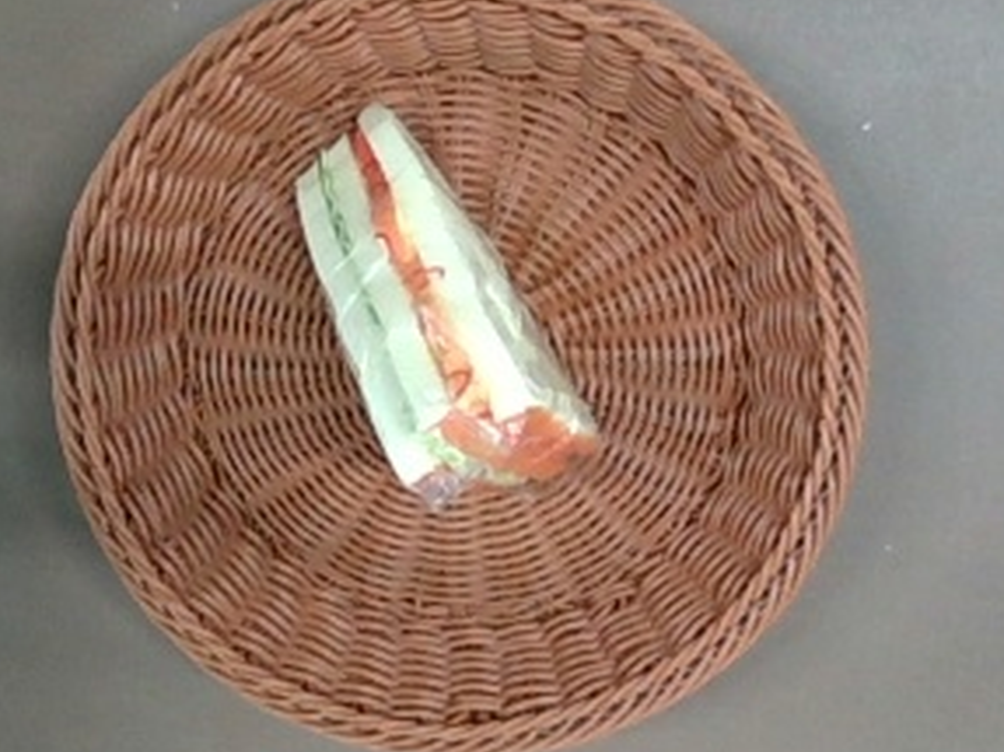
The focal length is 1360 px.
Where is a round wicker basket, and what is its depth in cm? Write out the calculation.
Pixel: (694, 152)
Opposite edges: (50, 356), (865, 356)
Apparent size = 865 − 50 = 815 px
Physical size ≈ 29.3 cm
Depth = focal length × physical size / apparent size = 1360 × 29.3 / 815 = 48.9 cm
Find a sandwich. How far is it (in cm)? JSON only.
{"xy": [442, 320], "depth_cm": 43.3}
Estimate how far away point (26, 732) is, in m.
0.585
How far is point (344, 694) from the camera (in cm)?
52.2
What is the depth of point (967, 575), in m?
0.550
